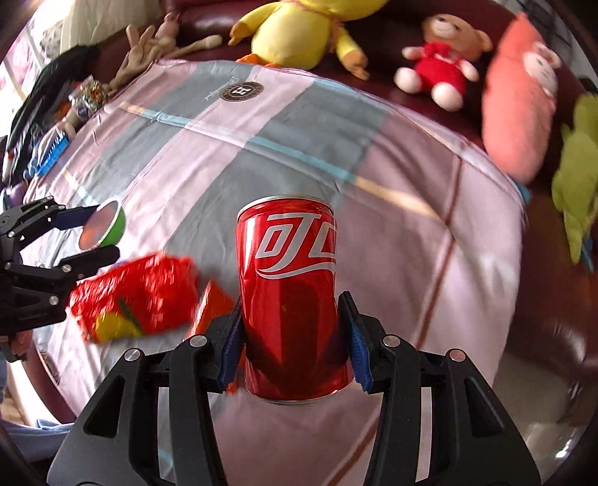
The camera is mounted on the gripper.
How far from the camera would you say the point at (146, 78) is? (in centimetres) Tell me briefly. The point at (146, 78) is at a depth of 42.4 centimetres.
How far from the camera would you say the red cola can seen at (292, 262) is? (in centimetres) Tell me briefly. The red cola can seen at (292, 262) is at a depth of 9.1 centimetres.
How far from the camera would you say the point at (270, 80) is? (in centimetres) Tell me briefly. The point at (270, 80) is at a depth of 37.3 centimetres.
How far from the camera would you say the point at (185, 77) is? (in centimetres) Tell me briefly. The point at (185, 77) is at a depth of 39.4 centimetres.
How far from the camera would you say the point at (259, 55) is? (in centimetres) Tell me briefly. The point at (259, 55) is at a depth of 43.9 centimetres.
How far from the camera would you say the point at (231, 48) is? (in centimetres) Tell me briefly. The point at (231, 48) is at a depth of 52.3 centimetres.
